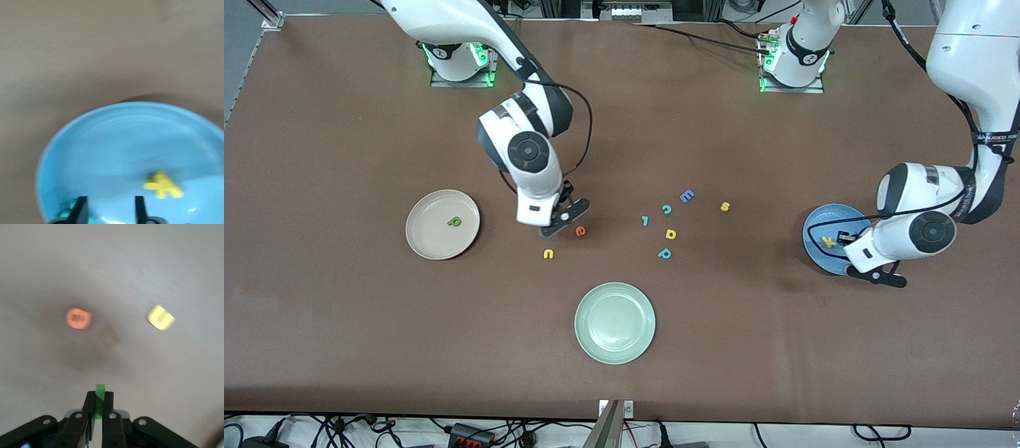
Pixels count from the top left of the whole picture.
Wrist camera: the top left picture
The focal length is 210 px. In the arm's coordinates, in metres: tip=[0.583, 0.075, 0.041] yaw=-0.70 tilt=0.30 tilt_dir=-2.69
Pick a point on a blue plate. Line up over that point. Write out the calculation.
Blue plate: at (112, 138)
Where the gripper would land: (119, 176)
Offset right in the picture ≈ -0.005 m
Offset up in the picture ≈ 0.042 m
Picture right, in the arm's axes = (cos(yaw), sin(yaw)) = (cos(-0.70), sin(-0.70)) = (0.765, -0.644)
Picture up, in the arm's axes = (-sin(yaw), cos(yaw)) = (0.644, 0.765)
Move = offset right · picture right + offset up · picture up = -0.005 · (0.765, -0.644) + 0.042 · (0.644, 0.765) = (0.023, 0.035) m
Target = tip + move = (0.583, 0.075) + (0.023, 0.035) = (0.606, 0.110) m
Distance to move = √(0.023² + 0.035²) = 0.042 m
Lined up before the move (within 0.02 m)? 0.042 ≥ 0.02, so no
